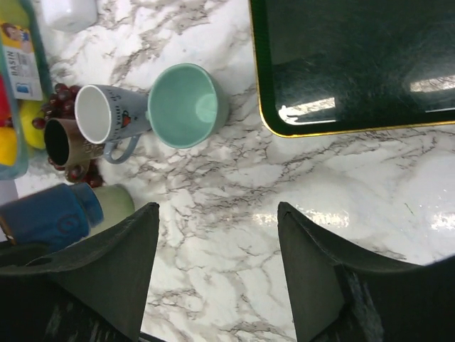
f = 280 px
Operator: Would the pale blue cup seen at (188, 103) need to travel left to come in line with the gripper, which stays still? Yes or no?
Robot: No.
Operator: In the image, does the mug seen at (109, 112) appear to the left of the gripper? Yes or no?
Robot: Yes.
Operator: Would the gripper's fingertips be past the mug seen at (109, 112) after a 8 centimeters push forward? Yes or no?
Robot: No.
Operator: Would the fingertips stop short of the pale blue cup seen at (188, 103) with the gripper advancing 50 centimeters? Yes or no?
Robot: No.
